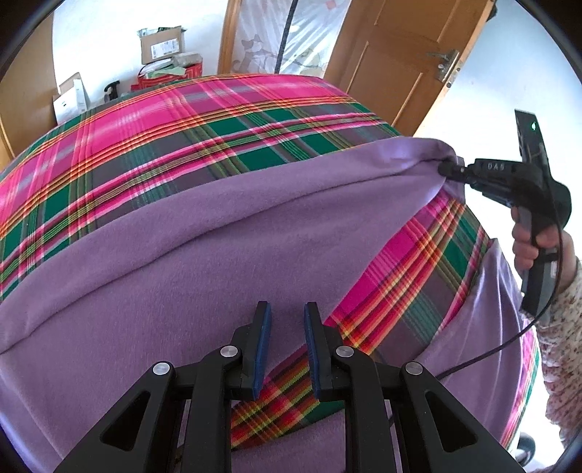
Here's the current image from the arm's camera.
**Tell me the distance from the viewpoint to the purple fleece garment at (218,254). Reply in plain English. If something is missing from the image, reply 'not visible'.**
About 0.132 m from the camera.

